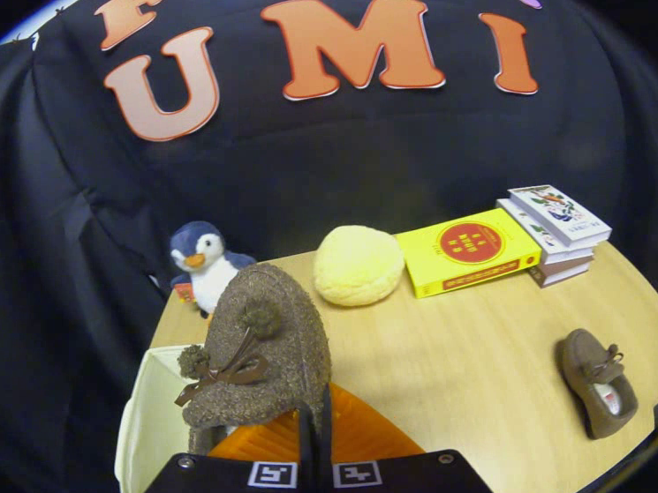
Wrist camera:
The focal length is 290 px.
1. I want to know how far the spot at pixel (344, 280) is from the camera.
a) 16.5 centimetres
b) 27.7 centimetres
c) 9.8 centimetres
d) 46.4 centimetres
d) 46.4 centimetres
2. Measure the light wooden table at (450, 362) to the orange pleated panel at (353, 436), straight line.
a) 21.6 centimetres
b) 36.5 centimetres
b) 36.5 centimetres
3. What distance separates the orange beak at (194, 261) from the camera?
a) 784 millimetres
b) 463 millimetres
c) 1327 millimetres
b) 463 millimetres
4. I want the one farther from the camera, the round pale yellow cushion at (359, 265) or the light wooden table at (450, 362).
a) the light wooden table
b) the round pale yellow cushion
b) the round pale yellow cushion
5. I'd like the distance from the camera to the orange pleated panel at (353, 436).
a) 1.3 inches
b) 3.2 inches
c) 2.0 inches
b) 3.2 inches
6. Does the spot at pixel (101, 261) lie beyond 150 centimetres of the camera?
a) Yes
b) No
b) No
